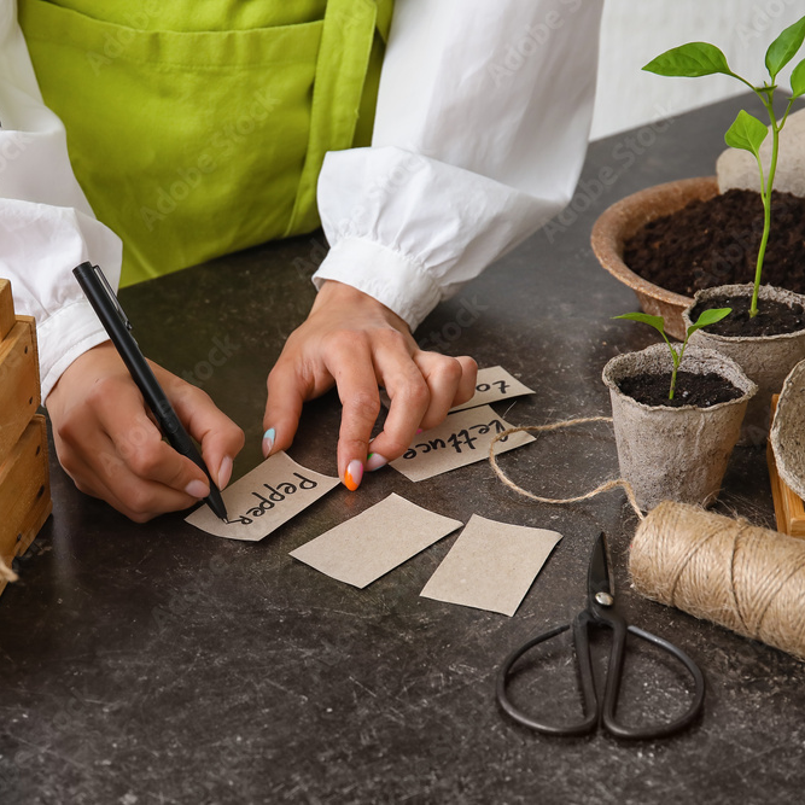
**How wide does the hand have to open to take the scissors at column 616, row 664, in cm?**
roughly 8.8 cm

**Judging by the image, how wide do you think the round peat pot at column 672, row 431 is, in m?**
Just about 0.080 m.

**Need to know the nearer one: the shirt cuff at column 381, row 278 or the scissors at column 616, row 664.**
Pretty sure it's the scissors.

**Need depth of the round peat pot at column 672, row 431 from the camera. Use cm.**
I'd say 72.8 cm.

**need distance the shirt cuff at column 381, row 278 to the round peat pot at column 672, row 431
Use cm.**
Roughly 26.2 cm in a straight line.

